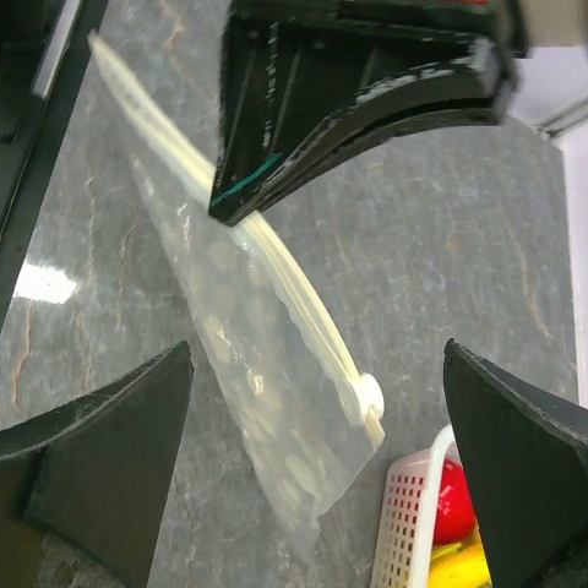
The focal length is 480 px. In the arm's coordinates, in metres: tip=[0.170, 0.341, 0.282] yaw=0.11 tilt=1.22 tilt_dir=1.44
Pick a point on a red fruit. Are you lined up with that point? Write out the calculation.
Red fruit: at (453, 502)
Spot straight below the gripper: (126, 407)
Offset right in the picture ≈ 0.260 m
Offset up in the picture ≈ -0.080 m
Picture right, in the arm's axes = (cos(yaw), sin(yaw)) = (cos(0.11), sin(0.11)) = (0.994, 0.110)
Picture up, in the arm's axes = (-sin(yaw), cos(yaw)) = (-0.110, 0.994)
Move = offset right × picture right + offset up × picture up = 0.260 × (0.994, 0.110) + (-0.080) × (-0.110, 0.994) = (0.267, -0.051) m
New position = tip + move = (0.170, 0.341) + (0.267, -0.051) = (0.437, 0.290) m
Distance to move = √(0.267² + (-0.051)²) = 0.272 m
Lined up (within 0.02 m)? 0.272 ≥ 0.02, so no
